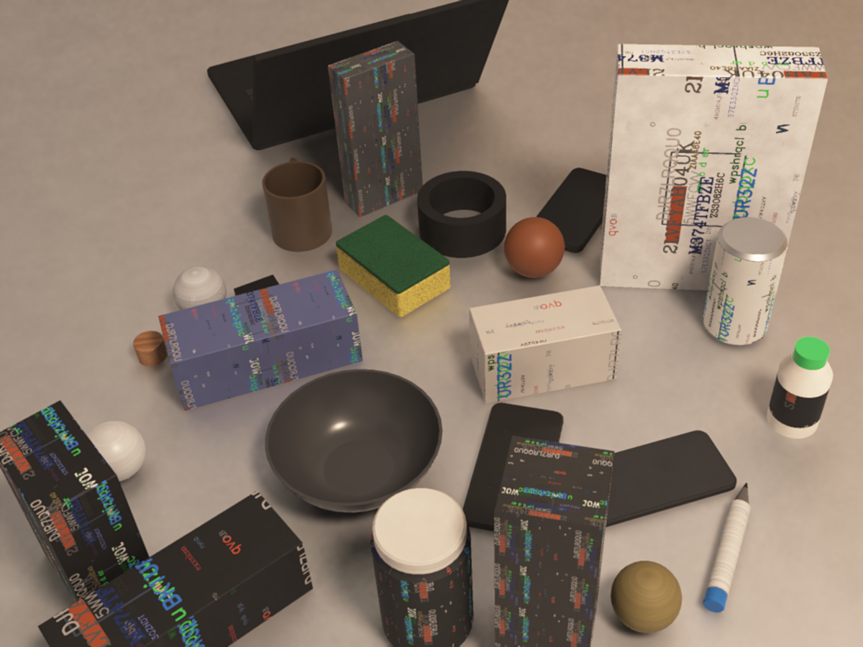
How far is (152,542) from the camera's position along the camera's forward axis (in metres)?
0.964

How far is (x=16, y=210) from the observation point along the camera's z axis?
1330 mm

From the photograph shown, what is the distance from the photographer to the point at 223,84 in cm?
150.1

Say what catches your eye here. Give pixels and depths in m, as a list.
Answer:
- sponge (393, 265): 1.161 m
- cylinder (150, 348): 1.111 m

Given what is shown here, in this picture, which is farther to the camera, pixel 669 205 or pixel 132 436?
pixel 669 205

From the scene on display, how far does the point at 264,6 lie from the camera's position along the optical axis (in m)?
1.687

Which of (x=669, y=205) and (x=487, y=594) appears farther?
(x=669, y=205)

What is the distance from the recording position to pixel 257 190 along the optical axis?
4.393 ft

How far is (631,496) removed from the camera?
0.966 meters

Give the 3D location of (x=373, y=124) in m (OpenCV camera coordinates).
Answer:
(-0.066, -0.225, 1.217)

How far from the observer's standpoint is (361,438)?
1.034 metres

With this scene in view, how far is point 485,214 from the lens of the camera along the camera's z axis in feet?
3.956

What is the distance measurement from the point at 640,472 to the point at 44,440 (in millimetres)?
518

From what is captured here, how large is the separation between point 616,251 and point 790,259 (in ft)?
0.694

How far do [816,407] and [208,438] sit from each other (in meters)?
0.577

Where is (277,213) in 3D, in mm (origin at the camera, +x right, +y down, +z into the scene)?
(-175, -125, 1216)

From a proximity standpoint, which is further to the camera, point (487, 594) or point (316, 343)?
point (316, 343)

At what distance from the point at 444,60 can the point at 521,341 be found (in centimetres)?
51.0
